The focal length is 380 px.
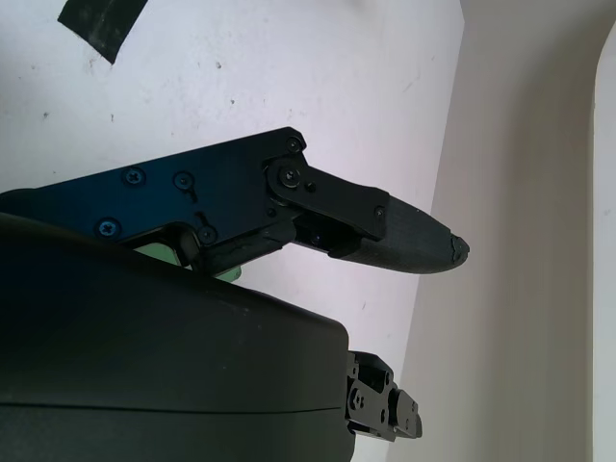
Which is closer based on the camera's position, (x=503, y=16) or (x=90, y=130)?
(x=90, y=130)

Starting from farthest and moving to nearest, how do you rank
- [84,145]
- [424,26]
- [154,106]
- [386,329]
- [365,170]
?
[424,26] > [386,329] > [365,170] > [154,106] > [84,145]

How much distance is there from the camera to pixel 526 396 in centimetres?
57.8

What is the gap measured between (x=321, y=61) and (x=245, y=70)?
0.12 m

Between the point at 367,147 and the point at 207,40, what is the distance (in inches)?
10.32

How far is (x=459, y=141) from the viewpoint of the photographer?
79.0 cm

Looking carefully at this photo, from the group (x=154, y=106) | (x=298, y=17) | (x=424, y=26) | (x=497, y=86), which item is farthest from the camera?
(x=497, y=86)

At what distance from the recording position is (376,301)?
1.702 feet

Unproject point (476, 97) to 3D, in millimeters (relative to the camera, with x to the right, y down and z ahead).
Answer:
(348, -292, 816)

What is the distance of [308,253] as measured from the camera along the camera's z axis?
1.234 feet

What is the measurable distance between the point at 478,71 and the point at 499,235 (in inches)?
15.63

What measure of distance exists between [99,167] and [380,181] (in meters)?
0.38

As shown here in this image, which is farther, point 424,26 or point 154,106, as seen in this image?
point 424,26

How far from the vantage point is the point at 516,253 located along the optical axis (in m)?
0.66

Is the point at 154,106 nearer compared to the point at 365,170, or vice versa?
the point at 154,106

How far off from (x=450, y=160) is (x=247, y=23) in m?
0.59

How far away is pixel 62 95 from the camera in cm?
18.3

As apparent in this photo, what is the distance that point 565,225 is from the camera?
64.8 cm

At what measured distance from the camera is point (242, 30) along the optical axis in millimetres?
286

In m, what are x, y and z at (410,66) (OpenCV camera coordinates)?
(0.154, -0.270, 0.615)

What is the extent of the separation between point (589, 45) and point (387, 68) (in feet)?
1.74

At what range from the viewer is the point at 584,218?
63.7 cm

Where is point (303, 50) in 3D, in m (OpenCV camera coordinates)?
(-0.012, -0.172, 0.356)
